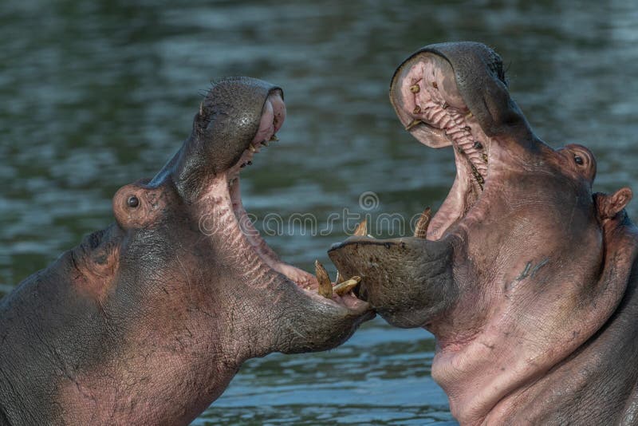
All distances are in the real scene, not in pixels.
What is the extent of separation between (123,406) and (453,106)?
76.4 inches

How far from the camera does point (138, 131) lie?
3022 cm

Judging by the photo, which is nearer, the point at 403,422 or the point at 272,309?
the point at 272,309

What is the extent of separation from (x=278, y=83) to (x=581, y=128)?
7.01m

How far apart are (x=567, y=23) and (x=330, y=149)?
12.5 m

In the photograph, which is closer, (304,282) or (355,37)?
(304,282)

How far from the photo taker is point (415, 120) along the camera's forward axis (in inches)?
458

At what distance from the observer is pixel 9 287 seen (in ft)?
64.3

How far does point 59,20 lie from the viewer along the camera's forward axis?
149ft

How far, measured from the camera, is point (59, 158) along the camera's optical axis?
28.4 meters

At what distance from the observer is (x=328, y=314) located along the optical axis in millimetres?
10531

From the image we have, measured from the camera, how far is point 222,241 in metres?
10.7

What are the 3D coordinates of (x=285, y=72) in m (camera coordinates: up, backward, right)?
(1.94, -34.72, -0.46)

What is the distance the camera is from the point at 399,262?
1039 centimetres

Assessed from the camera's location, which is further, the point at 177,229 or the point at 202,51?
the point at 202,51

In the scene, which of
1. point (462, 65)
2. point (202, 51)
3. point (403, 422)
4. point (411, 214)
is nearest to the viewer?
point (462, 65)

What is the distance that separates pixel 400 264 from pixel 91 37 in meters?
33.2

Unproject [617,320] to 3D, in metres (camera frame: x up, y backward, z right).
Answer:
(-0.45, -10.60, 1.26)

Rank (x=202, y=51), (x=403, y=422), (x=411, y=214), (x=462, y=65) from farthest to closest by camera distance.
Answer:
(x=202, y=51) → (x=411, y=214) → (x=403, y=422) → (x=462, y=65)

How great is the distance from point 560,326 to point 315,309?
3.37 feet

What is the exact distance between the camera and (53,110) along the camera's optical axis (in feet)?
109

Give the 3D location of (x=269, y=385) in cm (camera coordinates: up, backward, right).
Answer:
(-110, -1598, -31)

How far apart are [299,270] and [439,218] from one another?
829 millimetres
